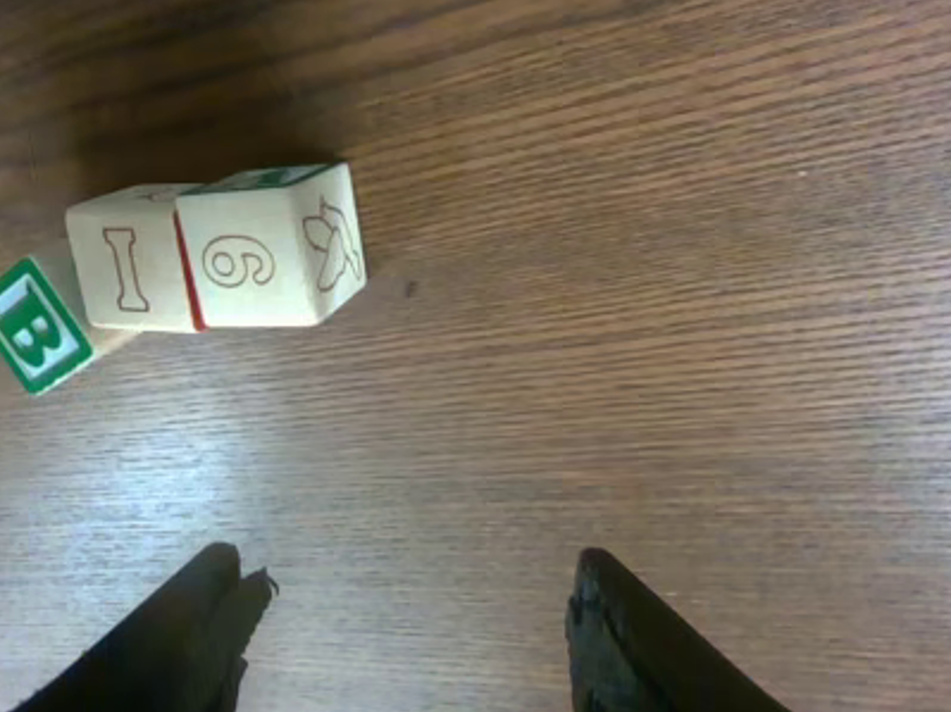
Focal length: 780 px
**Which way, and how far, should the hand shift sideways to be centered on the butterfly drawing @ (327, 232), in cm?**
Around 1.7 cm to the left.

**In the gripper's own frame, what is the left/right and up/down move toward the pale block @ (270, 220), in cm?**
Move the gripper 2.8 cm to the left and 2.0 cm up.

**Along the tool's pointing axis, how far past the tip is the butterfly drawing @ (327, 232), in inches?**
Close to 3.4 in.

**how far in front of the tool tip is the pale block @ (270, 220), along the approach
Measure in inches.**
3.1 in in the pointing direction.

